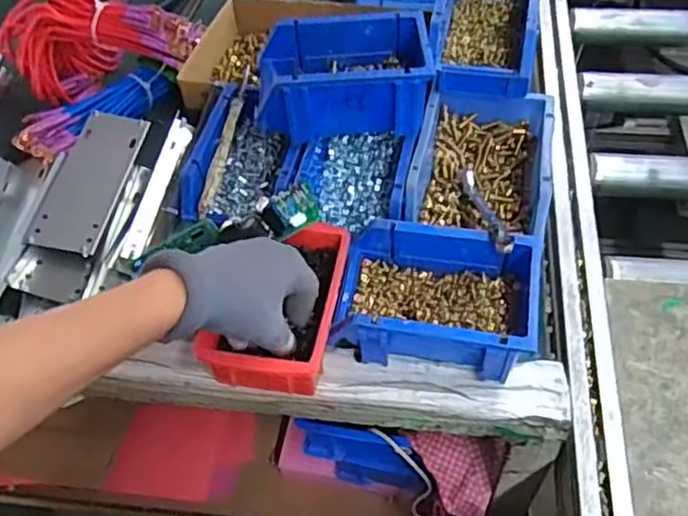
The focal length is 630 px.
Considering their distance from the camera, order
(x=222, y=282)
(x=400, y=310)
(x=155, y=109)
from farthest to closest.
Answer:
(x=155, y=109)
(x=400, y=310)
(x=222, y=282)

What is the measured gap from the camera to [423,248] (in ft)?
1.831

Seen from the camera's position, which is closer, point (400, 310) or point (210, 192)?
point (400, 310)

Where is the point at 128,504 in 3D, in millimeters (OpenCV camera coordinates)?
(-289, 331, 857)

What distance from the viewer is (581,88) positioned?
2.599ft

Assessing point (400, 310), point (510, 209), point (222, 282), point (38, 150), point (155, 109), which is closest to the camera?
point (222, 282)

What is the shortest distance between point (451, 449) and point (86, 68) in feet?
2.014

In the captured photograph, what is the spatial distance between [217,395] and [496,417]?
0.226 m

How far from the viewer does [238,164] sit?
64.2 cm

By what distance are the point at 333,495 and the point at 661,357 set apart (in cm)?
46.2

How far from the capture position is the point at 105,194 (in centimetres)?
63.1

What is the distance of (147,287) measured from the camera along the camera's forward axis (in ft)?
1.278

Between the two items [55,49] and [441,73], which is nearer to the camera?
[441,73]

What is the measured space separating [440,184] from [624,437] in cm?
27.0

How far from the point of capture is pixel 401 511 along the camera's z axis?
0.811 m

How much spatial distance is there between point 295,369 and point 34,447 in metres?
0.600

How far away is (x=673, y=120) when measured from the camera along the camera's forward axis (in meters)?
1.086

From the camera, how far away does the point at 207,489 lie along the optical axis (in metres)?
0.857

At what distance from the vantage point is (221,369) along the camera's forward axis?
0.503 meters

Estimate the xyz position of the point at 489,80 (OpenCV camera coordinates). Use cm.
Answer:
(14.0, -17.0, 60.2)

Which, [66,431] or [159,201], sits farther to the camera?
[66,431]

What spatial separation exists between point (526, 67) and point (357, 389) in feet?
1.103

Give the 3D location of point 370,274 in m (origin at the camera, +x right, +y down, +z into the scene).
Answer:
(0.023, 0.014, 0.550)
